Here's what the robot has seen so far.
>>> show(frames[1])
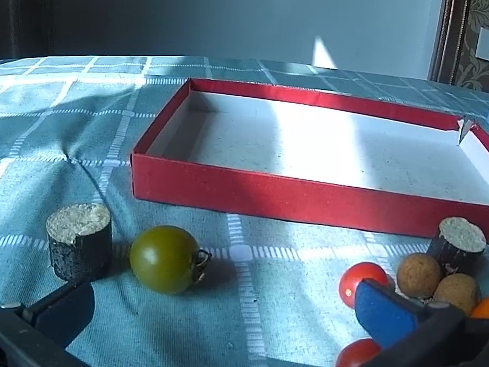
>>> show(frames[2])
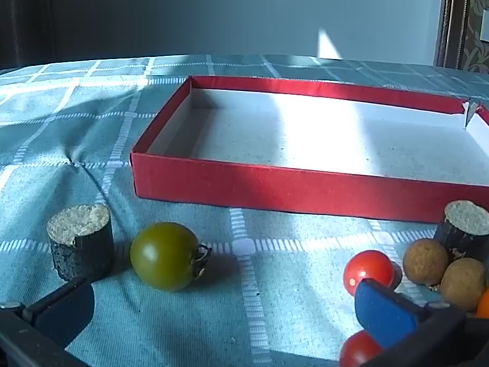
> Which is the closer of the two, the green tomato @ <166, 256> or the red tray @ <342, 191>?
green tomato
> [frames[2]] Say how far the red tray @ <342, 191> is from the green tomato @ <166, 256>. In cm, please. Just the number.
11.9
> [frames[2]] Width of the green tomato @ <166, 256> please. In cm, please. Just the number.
3.5
